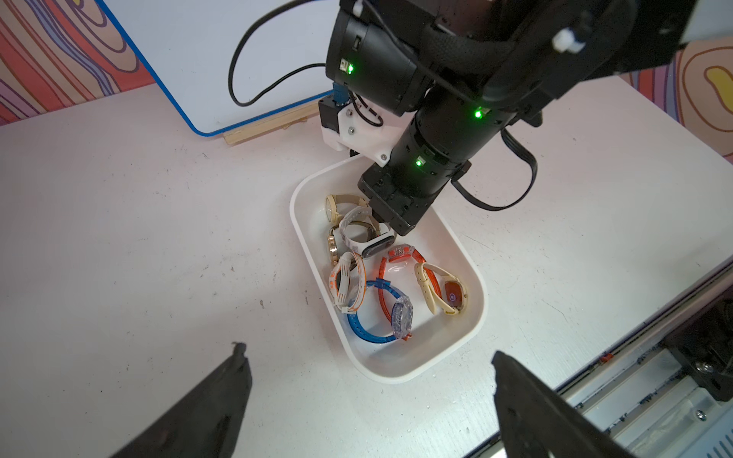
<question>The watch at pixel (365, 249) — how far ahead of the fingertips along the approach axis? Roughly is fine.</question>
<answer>~21 cm</answer>
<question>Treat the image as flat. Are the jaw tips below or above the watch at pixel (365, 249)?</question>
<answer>below</answer>
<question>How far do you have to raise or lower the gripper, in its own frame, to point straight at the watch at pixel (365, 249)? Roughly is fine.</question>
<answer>down: 8 cm</answer>
